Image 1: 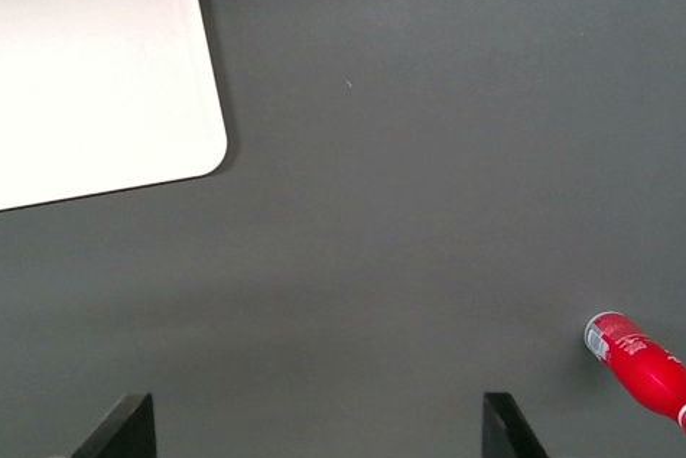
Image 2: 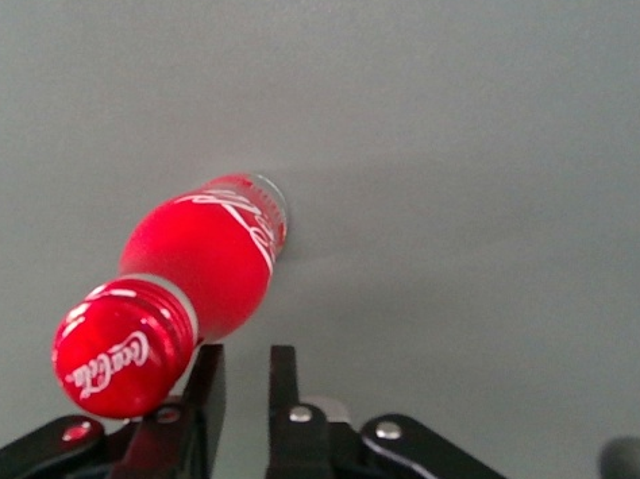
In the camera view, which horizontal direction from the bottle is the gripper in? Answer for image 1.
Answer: left
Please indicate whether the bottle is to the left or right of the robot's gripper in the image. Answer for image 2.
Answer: left
